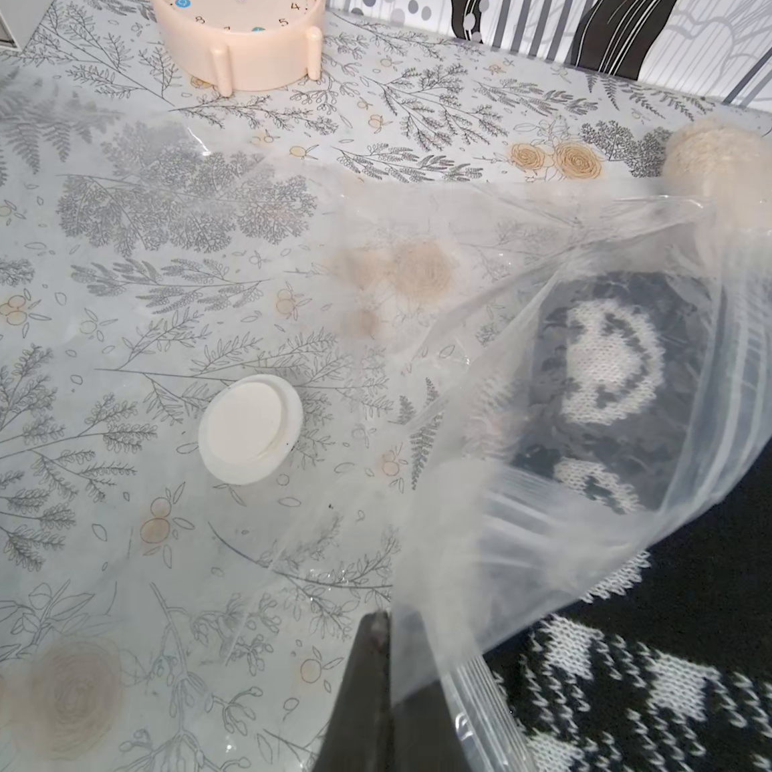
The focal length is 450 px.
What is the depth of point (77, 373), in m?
0.239
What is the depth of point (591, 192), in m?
0.346
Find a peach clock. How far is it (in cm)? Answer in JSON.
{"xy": [238, 21], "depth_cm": 32.3}
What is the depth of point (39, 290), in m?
0.255
